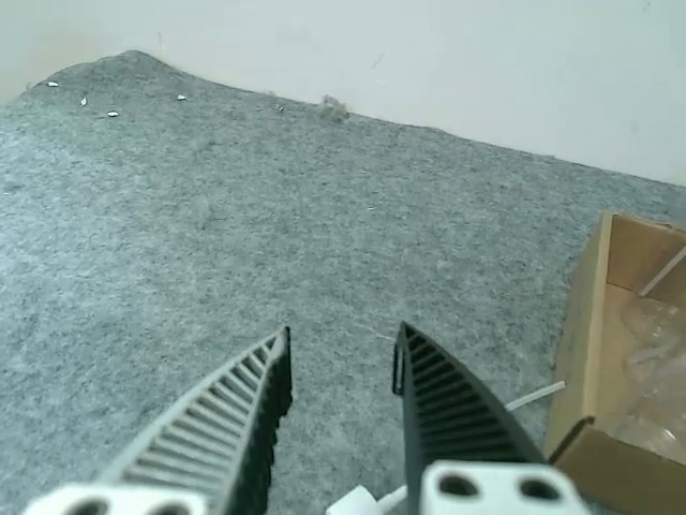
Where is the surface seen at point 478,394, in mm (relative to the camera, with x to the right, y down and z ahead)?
(28, 27, 99)

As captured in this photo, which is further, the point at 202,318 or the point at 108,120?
the point at 108,120

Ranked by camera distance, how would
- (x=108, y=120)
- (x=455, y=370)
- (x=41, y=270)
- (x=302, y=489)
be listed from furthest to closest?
(x=108, y=120) > (x=41, y=270) > (x=302, y=489) > (x=455, y=370)

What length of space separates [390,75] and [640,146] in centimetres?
23.1

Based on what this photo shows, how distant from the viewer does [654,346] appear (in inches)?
10.11

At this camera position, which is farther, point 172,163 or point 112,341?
point 172,163

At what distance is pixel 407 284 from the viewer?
28.1cm

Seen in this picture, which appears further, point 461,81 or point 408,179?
point 461,81

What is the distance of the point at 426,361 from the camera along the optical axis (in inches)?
4.46

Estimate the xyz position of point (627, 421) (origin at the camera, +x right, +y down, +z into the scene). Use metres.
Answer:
(0.136, 0.075, 0.229)

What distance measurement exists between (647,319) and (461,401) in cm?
22.4

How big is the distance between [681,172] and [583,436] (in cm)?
33.3

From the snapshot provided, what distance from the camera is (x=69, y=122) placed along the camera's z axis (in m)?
0.381

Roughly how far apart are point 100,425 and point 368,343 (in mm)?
131

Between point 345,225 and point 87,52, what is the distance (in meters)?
0.444

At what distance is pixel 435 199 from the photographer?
1.095 ft

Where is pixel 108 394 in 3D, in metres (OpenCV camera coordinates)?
(-0.110, 0.063, 0.230)

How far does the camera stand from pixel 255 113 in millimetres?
401

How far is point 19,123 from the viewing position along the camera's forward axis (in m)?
0.379

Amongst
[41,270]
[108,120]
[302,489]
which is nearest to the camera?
[302,489]

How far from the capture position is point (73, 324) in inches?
10.07

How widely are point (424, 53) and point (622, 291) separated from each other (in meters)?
0.278

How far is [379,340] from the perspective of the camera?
0.255 meters
